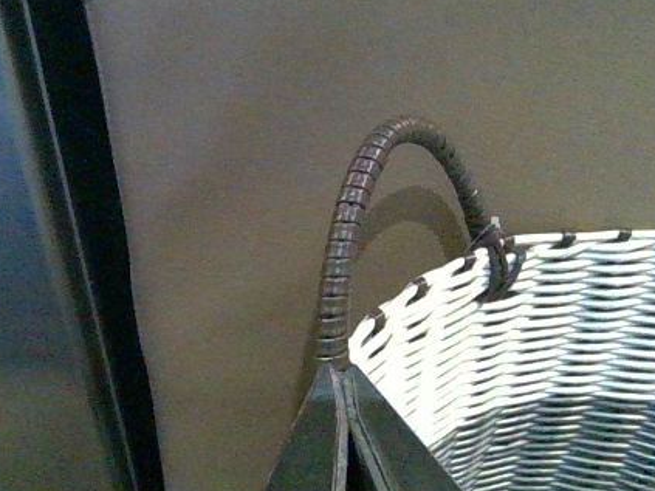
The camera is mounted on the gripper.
Question: Where along the depth axis is the grey-and-white woven basket at x=582, y=375, counting from the camera, in cm? Reply in plain English.
Answer: In camera coordinates, the grey-and-white woven basket at x=582, y=375 has a depth of 36.7 cm.

Question: Measure the surface at x=629, y=144 to the grey-and-white woven basket at x=582, y=375, straight line. Use cm. Reply in plain English.
Answer: The grey-and-white woven basket at x=582, y=375 lies at a distance from the surface at x=629, y=144 of about 13.5 cm.

Question: Depth-wise, the surface at x=629, y=418 or the surface at x=629, y=144: which comes first? Reply in plain English.
Answer: The nearer to the camera, of the surface at x=629, y=418 and the surface at x=629, y=144, is the surface at x=629, y=144.

Question: Using depth, how far is the surface at x=570, y=216 from the surface at x=181, y=202, in cm? Reply in plain English.
Answer: The vector from the surface at x=570, y=216 to the surface at x=181, y=202 has a length of 20.1 cm.

Question: Roughly how far is the surface at x=50, y=449 from the surface at x=488, y=93 in the actual scene, in cm? Reply in plain English.
Answer: A straight line from the surface at x=50, y=449 to the surface at x=488, y=93 would be 31.8 cm long.

